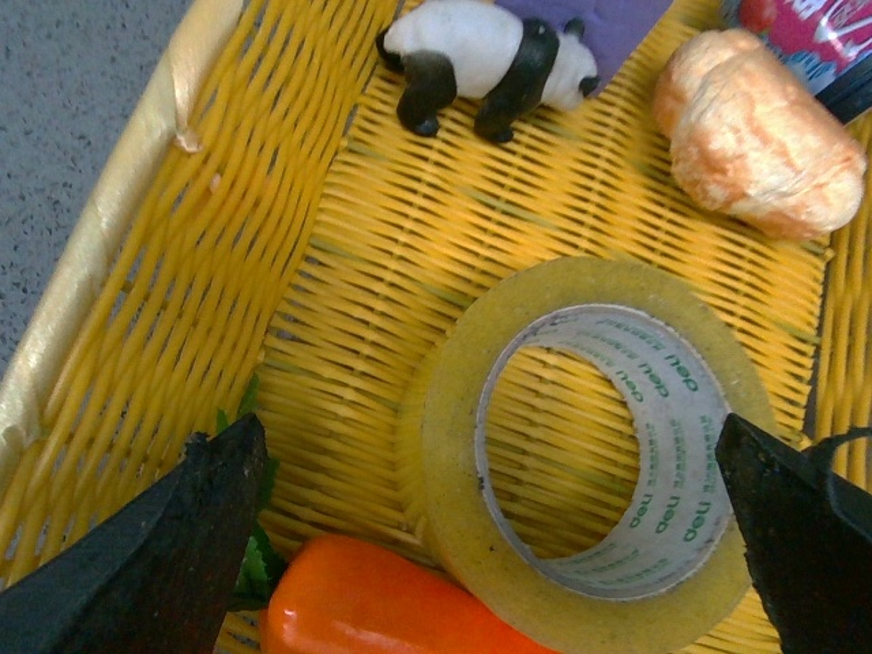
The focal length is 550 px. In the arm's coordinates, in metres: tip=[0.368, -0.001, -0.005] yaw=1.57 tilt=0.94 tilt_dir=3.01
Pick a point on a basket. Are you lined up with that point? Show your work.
Basket: pixel (270, 232)
Going straight down, the gripper lands at: (443, 471)
Error right in the image ≈ -0.056 m
Error up in the image ≈ 0.080 m
Image right, in the arm's axes = (cos(yaw), sin(yaw)) = (cos(1.57), sin(1.57)) = (0.001, 1.000)
Image up, in the arm's axes = (-sin(yaw), cos(yaw)) = (-1.000, 0.001)
Move = error right × image right + error up × image up = -0.056 × (0.001, 1.000) + 0.080 × (-1.000, 0.001) = (-0.080, -0.056) m
New position = tip + move = (0.368, -0.001) + (-0.080, -0.056) = (0.288, -0.057) m
Distance to move = √((-0.080)² + (-0.056)²) = 0.098 m
Lined up (within 0.02 m)? 0.098 ≥ 0.02, so no
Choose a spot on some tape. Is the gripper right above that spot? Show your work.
Tape: pixel (664, 578)
Going straight down, the gripper lands at: (443, 471)
Error right in the image ≈ 0.066 m
Error up in the image ≈ -0.025 m
Image right, in the arm's axes = (cos(yaw), sin(yaw)) = (cos(1.57), sin(1.57)) = (0.001, 1.000)
Image up, in the arm's axes = (-sin(yaw), cos(yaw)) = (-1.000, 0.001)
Move = error right × image right + error up × image up = 0.066 × (0.001, 1.000) + (-0.025) × (-1.000, 0.001) = (0.025, 0.066) m
New position = tip + move = (0.368, -0.001) + (0.025, 0.066) = (0.393, 0.065) m
Distance to move = √(0.025² + 0.066²) = 0.071 m
Lined up (within 0.02 m)? 0.071 ≥ 0.02, so no
